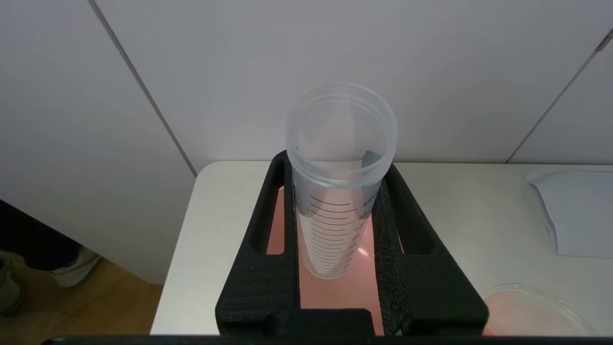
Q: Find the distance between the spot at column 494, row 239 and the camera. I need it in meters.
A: ~0.322 meters
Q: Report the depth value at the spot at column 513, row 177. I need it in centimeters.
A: ~36.2 centimeters
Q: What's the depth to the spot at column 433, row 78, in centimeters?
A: ~28.1 centimeters
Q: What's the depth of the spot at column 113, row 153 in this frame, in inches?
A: ~15.6 inches
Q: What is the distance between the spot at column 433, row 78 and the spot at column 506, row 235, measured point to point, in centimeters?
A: ~18.5 centimeters
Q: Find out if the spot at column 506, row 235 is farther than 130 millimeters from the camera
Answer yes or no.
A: yes
